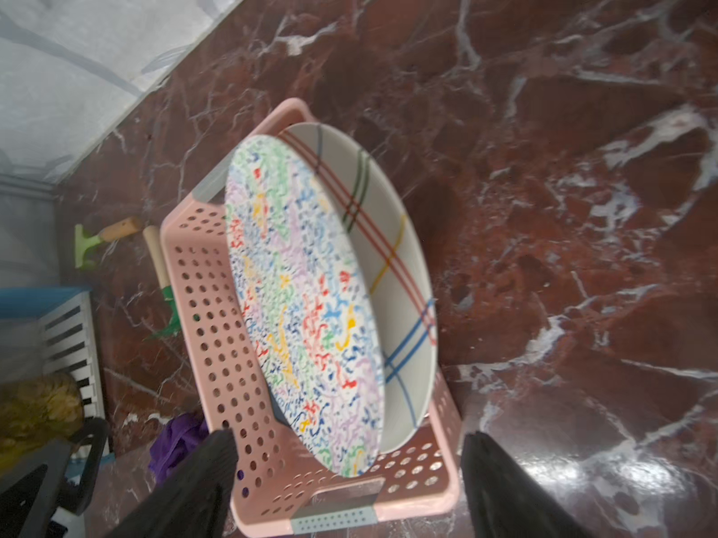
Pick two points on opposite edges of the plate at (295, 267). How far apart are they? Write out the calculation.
Physical size ≈ 23.0 cm
Edge pixels: (260, 135), (352, 476)
Size in the image = √((352 - 260)² + (476 - 135)²) = 353 px
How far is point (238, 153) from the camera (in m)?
0.247
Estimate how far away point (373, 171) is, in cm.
17.3
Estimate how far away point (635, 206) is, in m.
0.204
